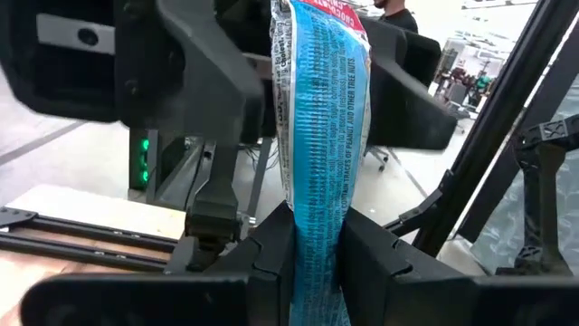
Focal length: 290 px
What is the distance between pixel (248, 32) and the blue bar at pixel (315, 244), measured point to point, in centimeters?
10.8 cm
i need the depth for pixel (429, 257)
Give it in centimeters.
6.4 cm
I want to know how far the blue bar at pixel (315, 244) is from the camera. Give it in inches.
3.4 in
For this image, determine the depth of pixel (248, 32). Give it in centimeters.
14.2 cm
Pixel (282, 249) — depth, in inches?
2.7 in
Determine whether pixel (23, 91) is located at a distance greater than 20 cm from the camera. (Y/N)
N
